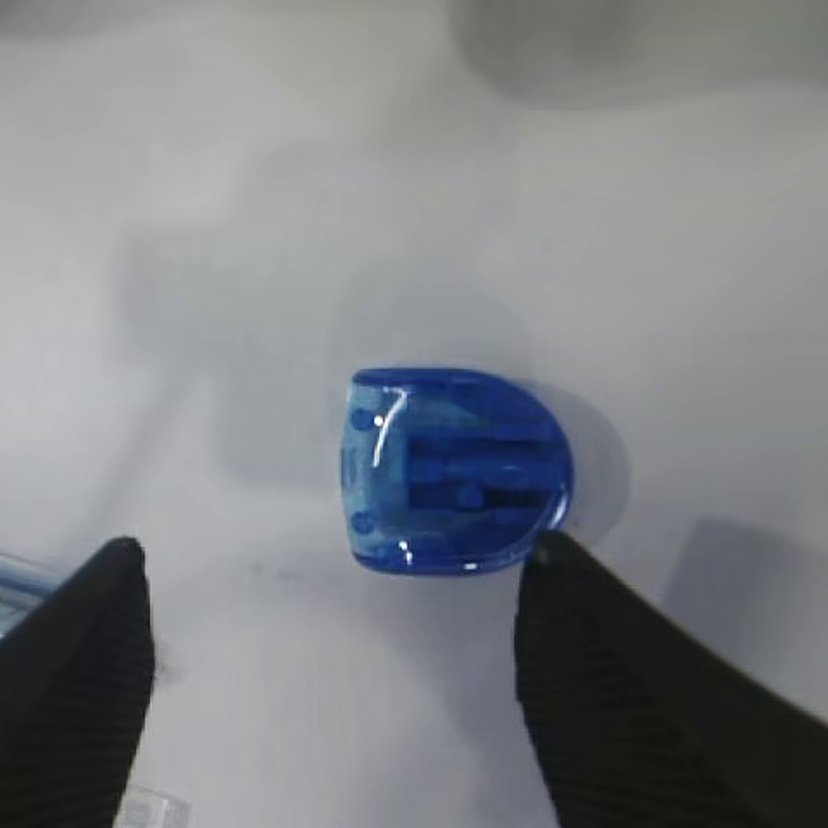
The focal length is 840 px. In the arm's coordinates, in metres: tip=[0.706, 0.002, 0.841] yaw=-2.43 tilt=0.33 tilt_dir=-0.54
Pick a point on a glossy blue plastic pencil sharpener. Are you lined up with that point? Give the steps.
Glossy blue plastic pencil sharpener: at (457, 466)
Where the gripper would land: (344, 501)
Offset right in the image ~ 0.021 m
Offset up in the image ~ 0.007 m
Image right, in the arm's axes = (cos(yaw), sin(yaw)) = (cos(-2.43), sin(-2.43)) = (-0.757, -0.653)
Image up, in the arm's axes = (-sin(yaw), cos(yaw)) = (0.653, -0.757)
Move = offset right * image right + offset up * image up = 0.021 * (-0.757, -0.653) + 0.007 * (0.653, -0.757) = (-0.011, -0.019) m
Target = tip + move = (0.706, 0.002) + (-0.011, -0.019) = (0.695, -0.017) m
Distance to move = sqrt((-0.011)**2 + (-0.019)**2) = 0.022 m
Lined up (within 0.02 m)? 0.022 >= 0.02, so no
